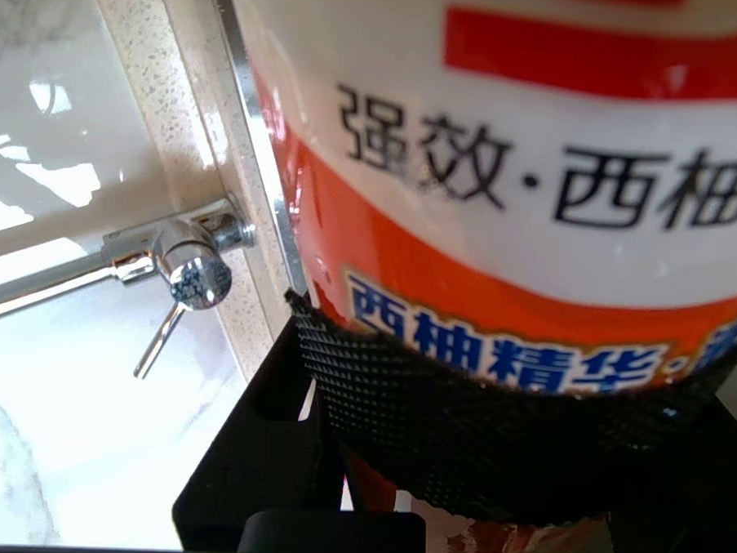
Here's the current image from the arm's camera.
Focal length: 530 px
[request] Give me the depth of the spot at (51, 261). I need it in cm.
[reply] I'd estimate 46.1 centimetres.
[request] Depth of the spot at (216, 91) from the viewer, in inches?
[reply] Looks like 15.7 inches.
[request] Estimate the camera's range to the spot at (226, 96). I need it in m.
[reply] Looks like 0.388 metres.
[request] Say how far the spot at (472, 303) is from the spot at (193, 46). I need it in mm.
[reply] approx 426 millimetres
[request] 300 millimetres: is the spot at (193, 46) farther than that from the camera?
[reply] yes
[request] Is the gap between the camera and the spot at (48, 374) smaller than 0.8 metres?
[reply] yes
